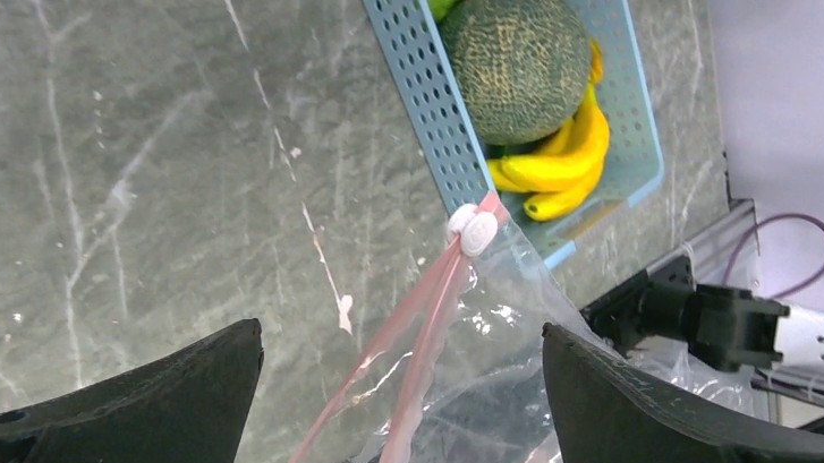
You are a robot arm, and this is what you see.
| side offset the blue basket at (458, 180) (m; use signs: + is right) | 0.036 |
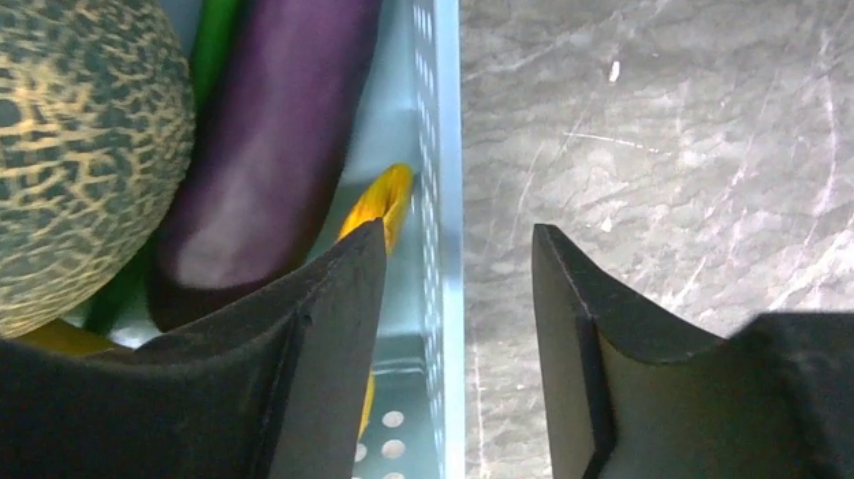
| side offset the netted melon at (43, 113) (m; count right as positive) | -0.084 |
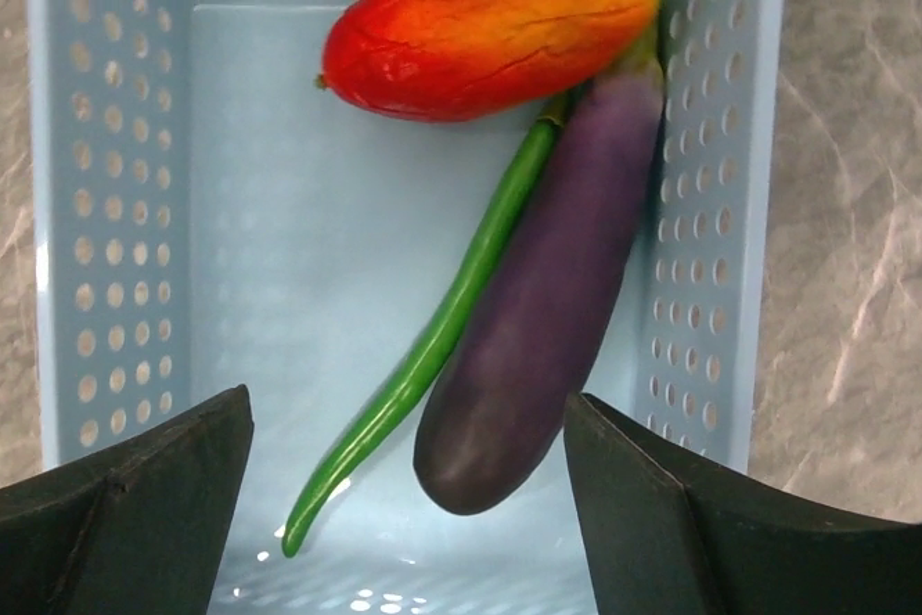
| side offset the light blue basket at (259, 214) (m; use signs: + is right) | -0.067 |
